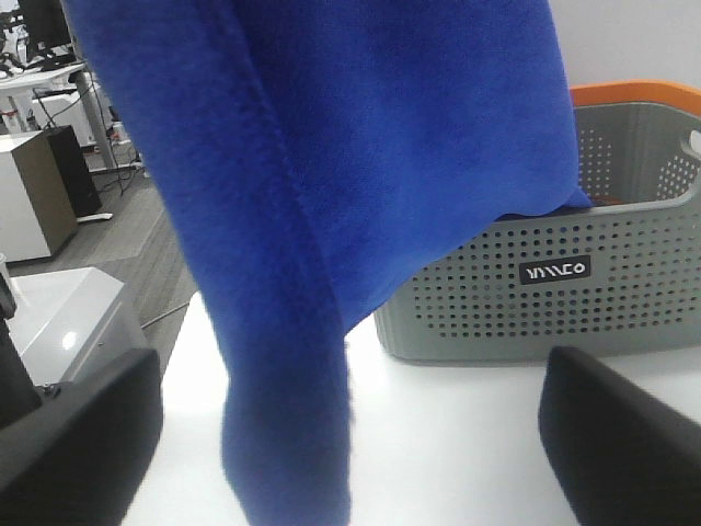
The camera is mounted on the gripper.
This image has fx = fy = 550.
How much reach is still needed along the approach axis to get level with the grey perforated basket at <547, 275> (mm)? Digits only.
267
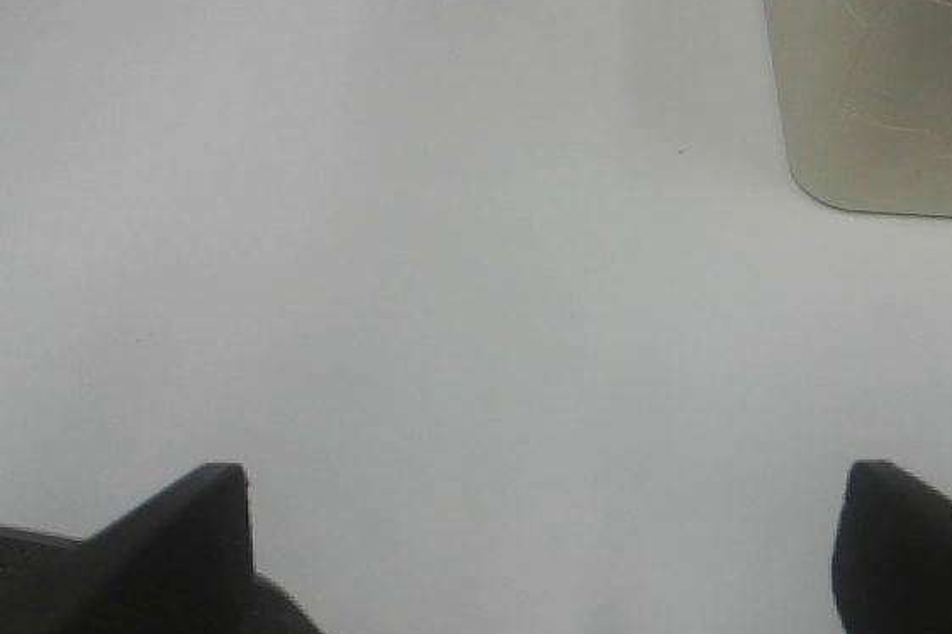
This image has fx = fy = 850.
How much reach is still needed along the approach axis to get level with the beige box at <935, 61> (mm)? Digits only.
248
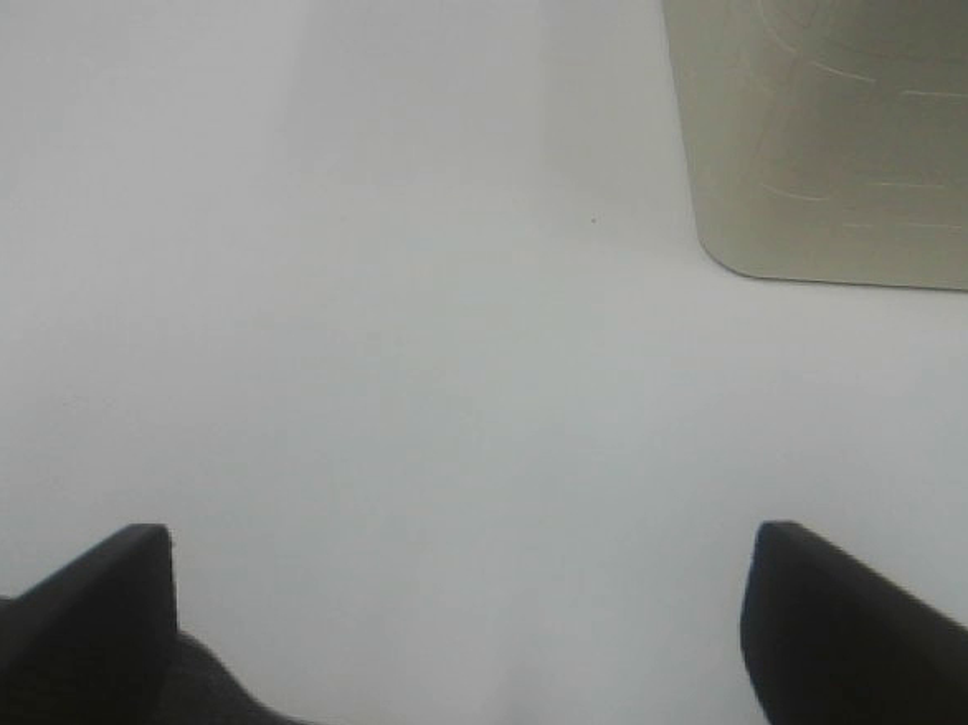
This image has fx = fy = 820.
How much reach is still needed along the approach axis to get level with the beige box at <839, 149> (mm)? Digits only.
254
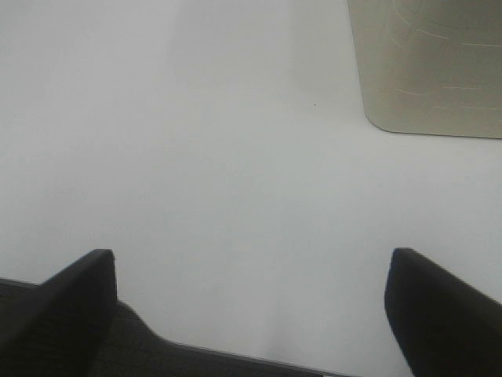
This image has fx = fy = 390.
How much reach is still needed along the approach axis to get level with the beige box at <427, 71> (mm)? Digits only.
255
